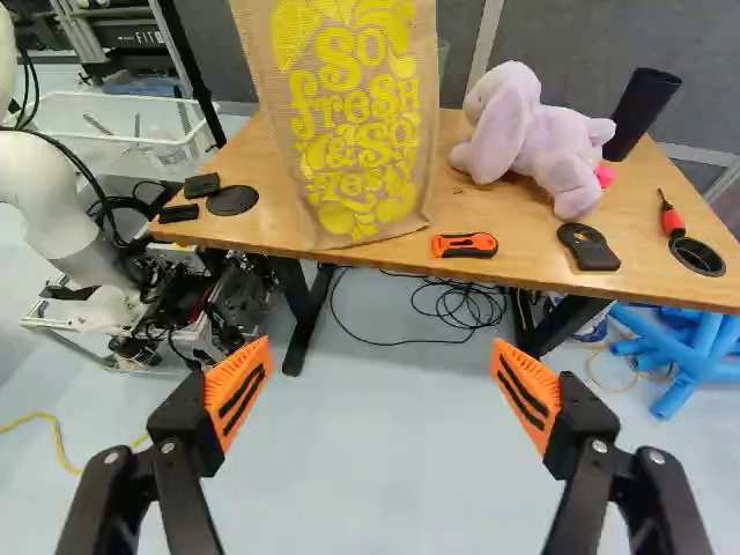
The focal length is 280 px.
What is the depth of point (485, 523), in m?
0.783
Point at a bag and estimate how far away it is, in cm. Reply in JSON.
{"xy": [342, 68], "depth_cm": 29.0}
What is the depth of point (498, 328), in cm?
114.2
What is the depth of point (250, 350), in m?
0.159
